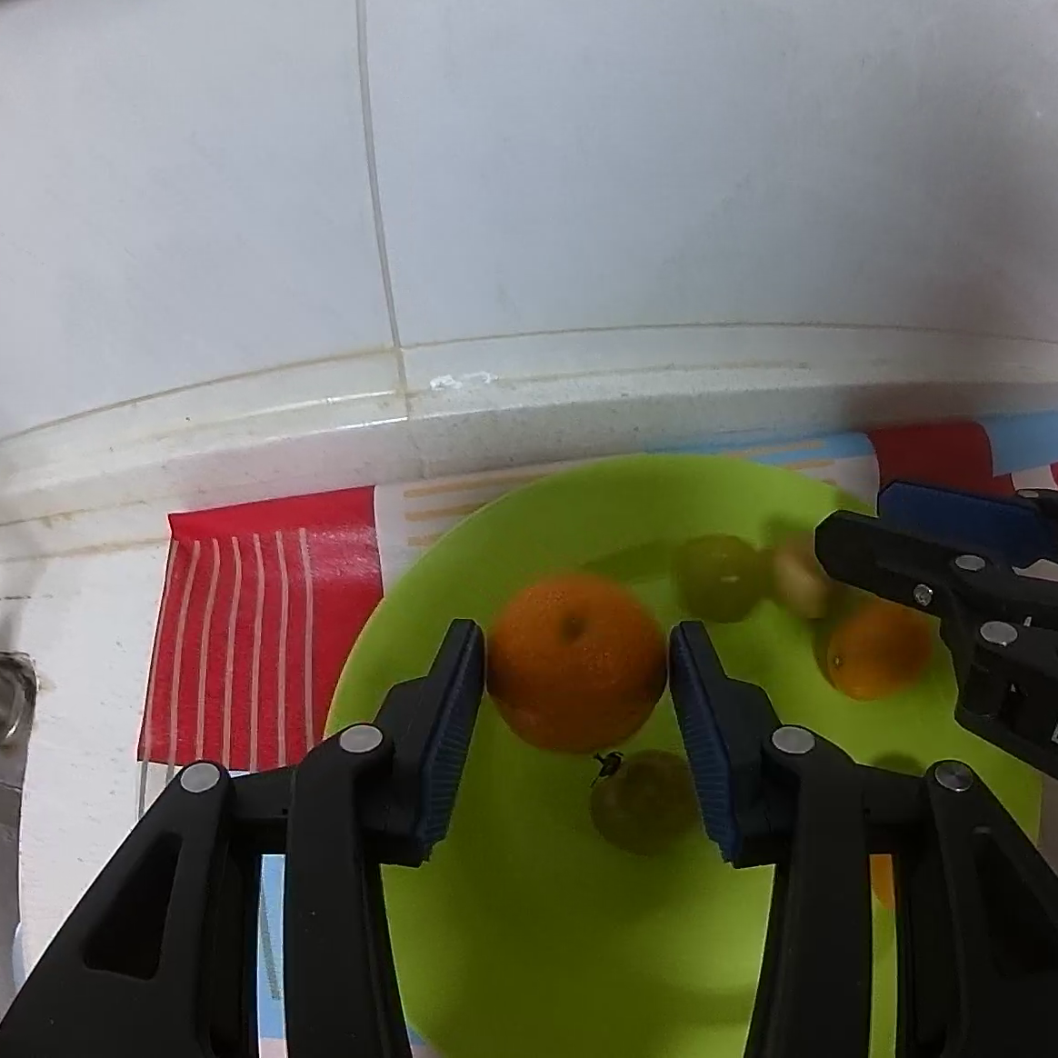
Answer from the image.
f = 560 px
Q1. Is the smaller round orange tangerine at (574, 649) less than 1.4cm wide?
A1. No.

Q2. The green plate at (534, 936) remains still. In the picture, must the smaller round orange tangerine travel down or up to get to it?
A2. Down.

